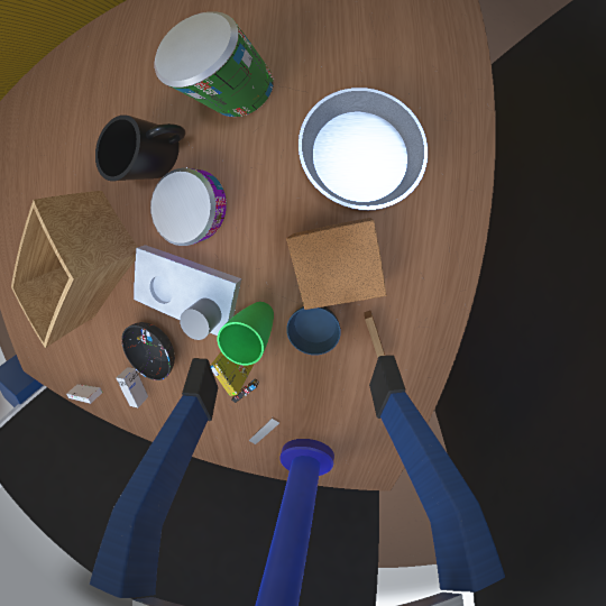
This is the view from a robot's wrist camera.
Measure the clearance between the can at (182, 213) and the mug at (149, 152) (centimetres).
1.4 cm.
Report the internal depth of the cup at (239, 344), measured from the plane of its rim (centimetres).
6.7 cm.
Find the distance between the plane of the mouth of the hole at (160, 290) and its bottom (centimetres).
0.7 cm.
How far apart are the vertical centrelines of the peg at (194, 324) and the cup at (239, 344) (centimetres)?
6.3 cm.
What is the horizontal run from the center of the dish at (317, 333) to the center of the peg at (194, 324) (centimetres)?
12.8 cm.
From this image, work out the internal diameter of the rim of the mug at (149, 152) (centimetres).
6.2 cm.
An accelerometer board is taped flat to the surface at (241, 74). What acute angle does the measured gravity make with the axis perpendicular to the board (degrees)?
90 degrees.
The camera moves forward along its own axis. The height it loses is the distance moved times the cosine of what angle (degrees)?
24 degrees.
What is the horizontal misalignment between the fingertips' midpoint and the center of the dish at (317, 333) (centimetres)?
6.5 cm.
